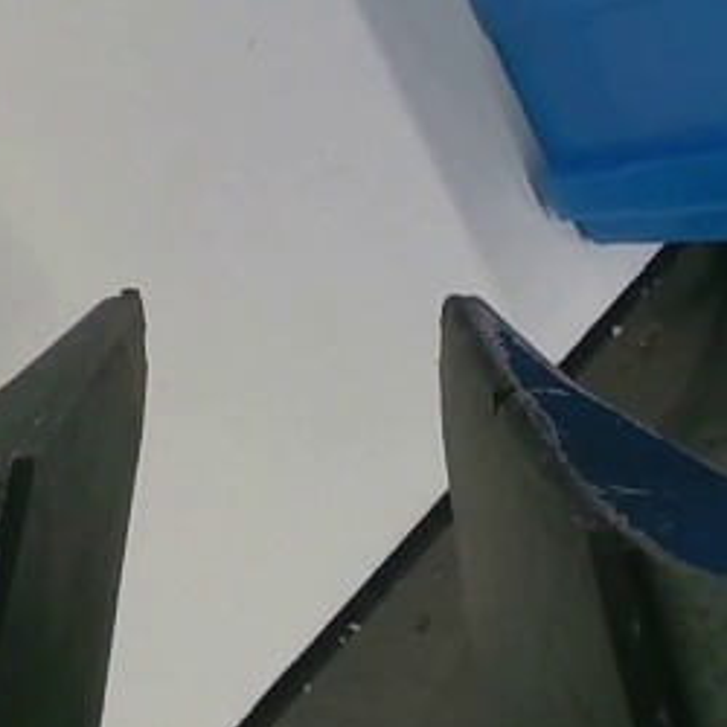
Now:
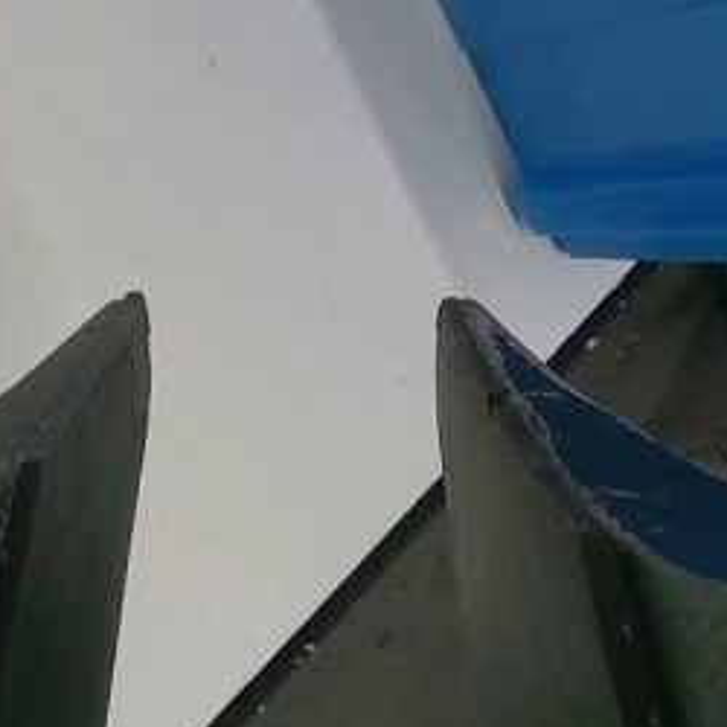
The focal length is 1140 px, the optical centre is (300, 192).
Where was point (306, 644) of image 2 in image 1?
[350, 623]
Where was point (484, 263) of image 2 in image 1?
[512, 248]
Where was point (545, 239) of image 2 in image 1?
[569, 225]
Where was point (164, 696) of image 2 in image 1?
[212, 672]
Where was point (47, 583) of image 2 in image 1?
on the gripper
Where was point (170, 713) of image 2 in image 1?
[217, 690]
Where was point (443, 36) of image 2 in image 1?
[468, 24]
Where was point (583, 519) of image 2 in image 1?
on the gripper
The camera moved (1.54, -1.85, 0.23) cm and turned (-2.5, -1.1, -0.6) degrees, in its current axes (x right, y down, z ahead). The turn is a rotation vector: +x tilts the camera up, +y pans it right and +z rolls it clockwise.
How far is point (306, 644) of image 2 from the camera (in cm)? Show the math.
Same point in image 1: (350, 623)
Lens distortion: small
With the camera's turn undone = (350, 623) rotated by (2.5, 1.1, 0.6) degrees = (367, 568)
Shift in y = 568 − 644 = -76 px
Pixels from centre = 568 − 192 = 376 px
Depth = (focal length × move down − pixels from centre × move ahead) ÷ shift = (1140 × (-1.85) − 376 × 0.23) ÷ (-76) = (-2109 − 86.48) ÷ (-76) = -2195.48 ÷ (-76) = 28.9 cm
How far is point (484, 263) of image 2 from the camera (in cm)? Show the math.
Same point in image 1: (512, 248)
Lens distortion: small
With the camera's turn undone = (512, 248) rotated by (2.5, 1.1, 0.6) degrees = (534, 201)
Shift in y = 201 − 263 = -62 px
Pixels from centre = 201 − 192 = 9 px
Depth = (focal length × move down − pixels from centre × move ahead) ÷ shift = (1140 × (-1.85) − 9 × 0.23) ÷ (-62) = (-2109 − 2.07) ÷ (-62) = -2111.07 ÷ (-62) = 34.0 cm
